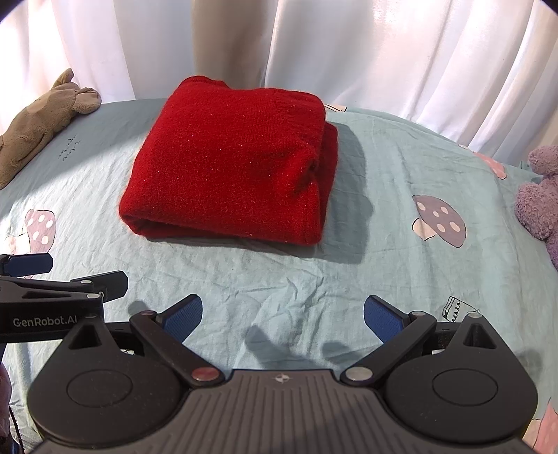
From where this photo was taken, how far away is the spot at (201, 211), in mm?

It's 234 mm away.

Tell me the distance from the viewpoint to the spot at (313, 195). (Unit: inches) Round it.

Around 10 in.

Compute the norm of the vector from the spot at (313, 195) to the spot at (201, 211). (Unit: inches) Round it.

Approximately 4 in.

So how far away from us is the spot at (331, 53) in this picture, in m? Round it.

Somewhere near 0.42 m.

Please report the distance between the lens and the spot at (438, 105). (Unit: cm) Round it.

Estimated at 47 cm.

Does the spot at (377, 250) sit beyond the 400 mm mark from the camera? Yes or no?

no

